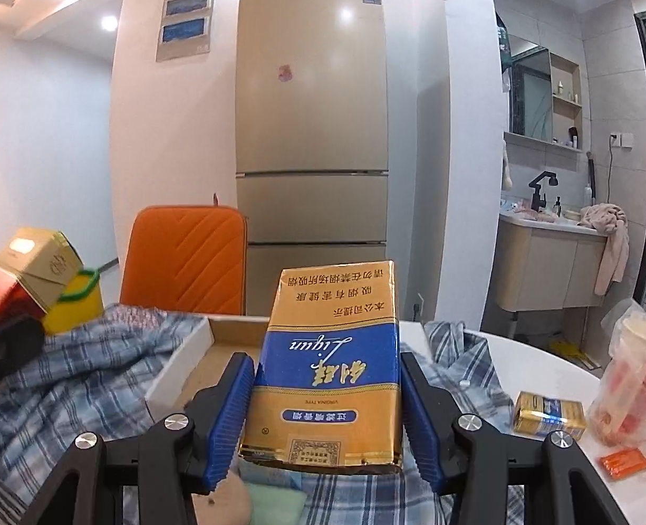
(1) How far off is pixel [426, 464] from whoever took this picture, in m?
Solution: 0.070 meters
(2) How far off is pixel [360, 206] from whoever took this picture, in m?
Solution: 1.092 meters
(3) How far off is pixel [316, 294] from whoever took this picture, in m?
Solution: 0.136 meters
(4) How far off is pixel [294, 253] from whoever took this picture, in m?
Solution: 1.140 meters
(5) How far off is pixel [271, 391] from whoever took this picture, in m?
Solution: 0.107 meters
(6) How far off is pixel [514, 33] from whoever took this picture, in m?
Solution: 1.275 meters
